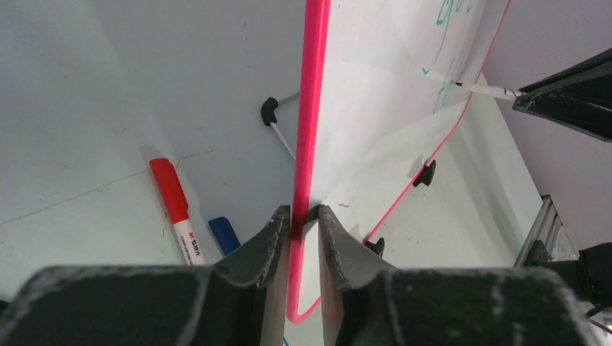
Q: From the fingertips, how far forward (along the gripper axis) is the marker near (x=164, y=173)? Use inches.
A: 1.7
Q: how far r the fingers from the whiteboard near (x=390, y=52)
Use inches.
A: 3.3
Q: left shift needed to align gripper with the marker near (x=164, y=173)? Yes or no?
A: Yes
